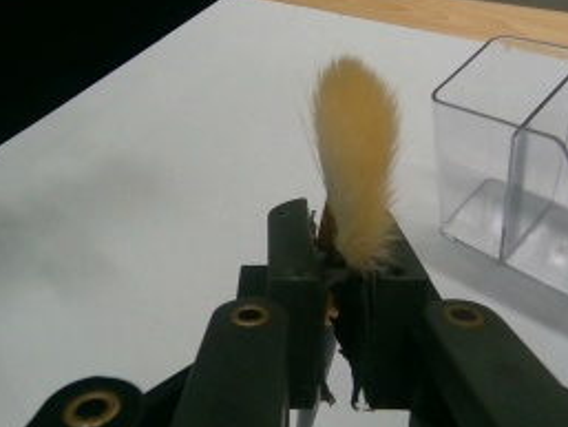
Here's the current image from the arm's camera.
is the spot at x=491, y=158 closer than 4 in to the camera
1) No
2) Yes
1
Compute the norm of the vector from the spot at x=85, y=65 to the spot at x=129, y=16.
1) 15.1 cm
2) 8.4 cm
1
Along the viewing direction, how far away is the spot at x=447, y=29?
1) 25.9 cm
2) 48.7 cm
2
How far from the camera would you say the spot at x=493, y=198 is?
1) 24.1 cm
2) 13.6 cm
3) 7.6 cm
1
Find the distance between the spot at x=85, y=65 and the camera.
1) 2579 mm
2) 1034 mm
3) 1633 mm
2
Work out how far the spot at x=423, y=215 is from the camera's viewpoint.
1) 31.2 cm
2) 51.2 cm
1
